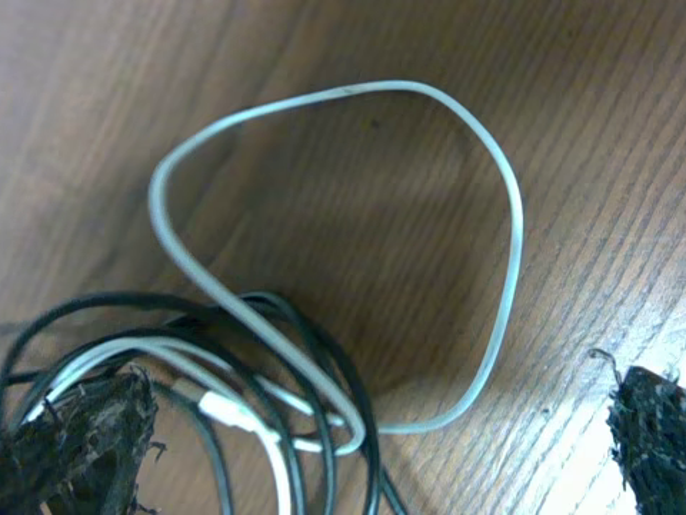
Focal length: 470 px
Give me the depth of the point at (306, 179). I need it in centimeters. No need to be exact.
About 18 centimeters from the camera.
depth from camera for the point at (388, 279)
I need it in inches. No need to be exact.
It's about 7 inches away.
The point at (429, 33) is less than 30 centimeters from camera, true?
Yes
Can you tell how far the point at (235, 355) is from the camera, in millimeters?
Roughly 185 millimeters.
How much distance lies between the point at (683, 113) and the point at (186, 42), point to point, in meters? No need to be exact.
I get 0.19 meters.
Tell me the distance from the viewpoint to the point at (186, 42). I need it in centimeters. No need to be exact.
About 20 centimeters.
